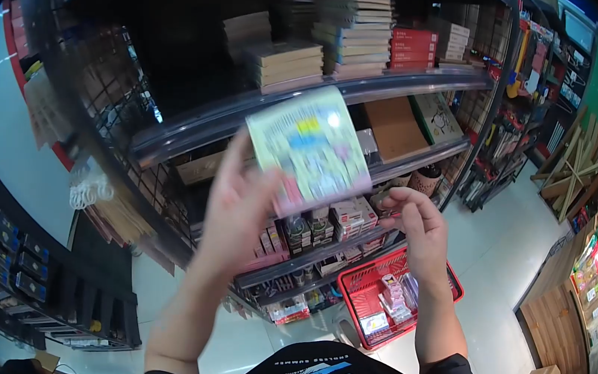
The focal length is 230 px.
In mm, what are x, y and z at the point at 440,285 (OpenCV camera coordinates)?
(190, 129, 244)

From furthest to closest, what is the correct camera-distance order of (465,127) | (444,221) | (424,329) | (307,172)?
(465,127) → (424,329) → (444,221) → (307,172)

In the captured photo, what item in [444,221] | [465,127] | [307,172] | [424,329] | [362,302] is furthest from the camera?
[362,302]

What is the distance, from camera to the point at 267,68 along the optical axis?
0.295 meters

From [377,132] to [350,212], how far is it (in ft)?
0.810

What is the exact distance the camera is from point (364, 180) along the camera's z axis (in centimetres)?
22.0

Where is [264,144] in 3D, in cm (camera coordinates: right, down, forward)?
(-3.6, -4.4, 23.4)

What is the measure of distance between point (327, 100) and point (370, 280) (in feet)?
3.152

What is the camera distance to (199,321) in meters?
0.242

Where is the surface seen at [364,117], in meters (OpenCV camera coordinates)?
(0.163, -0.174, 0.538)

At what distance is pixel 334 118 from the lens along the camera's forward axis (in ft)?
0.716

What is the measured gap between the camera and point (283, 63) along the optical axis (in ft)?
0.988

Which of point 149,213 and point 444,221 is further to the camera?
point 149,213

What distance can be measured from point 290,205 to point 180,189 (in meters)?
0.396

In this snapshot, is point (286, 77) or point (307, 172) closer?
point (307, 172)

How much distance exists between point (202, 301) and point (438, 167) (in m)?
0.910

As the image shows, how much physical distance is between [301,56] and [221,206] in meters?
0.247

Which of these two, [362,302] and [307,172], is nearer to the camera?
[307,172]

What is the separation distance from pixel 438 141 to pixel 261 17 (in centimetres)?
57.9

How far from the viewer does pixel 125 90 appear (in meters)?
0.310

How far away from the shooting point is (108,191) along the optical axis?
9.83 inches

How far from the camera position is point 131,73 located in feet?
1.115

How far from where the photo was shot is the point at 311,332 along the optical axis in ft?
4.113
